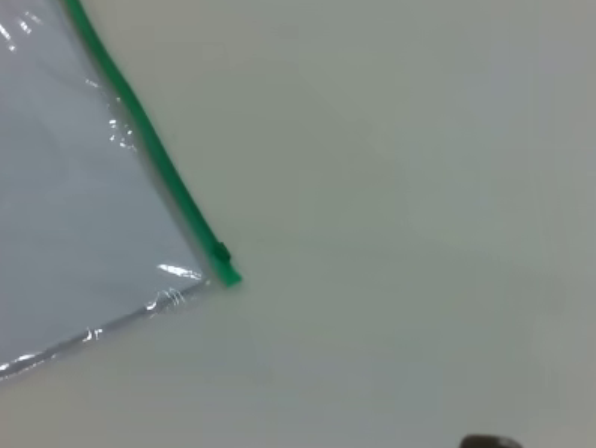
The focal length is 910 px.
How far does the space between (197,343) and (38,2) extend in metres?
0.290

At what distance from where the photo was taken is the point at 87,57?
62.3cm

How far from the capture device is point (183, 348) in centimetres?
50.9

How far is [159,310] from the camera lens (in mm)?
521

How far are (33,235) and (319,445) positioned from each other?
0.690 ft

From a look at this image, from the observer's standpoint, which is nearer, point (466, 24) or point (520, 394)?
point (520, 394)

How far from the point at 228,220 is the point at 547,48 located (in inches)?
10.68

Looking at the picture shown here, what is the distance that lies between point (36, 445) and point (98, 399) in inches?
1.53

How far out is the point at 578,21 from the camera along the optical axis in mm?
678

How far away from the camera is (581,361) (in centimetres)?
52.2

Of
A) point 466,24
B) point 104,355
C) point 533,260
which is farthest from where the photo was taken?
point 466,24

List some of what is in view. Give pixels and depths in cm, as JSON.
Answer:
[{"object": "zipper", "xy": [120, 92], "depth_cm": 60.7}]

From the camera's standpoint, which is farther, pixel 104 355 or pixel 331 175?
pixel 331 175

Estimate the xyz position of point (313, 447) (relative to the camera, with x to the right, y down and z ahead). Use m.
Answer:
(0.008, 0.119, 0.482)

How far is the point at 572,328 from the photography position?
534mm

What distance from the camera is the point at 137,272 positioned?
53.4 centimetres

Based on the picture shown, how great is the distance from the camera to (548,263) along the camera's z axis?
0.558 meters

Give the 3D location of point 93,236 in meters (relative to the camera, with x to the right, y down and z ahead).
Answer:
(-0.122, 0.008, 0.545)
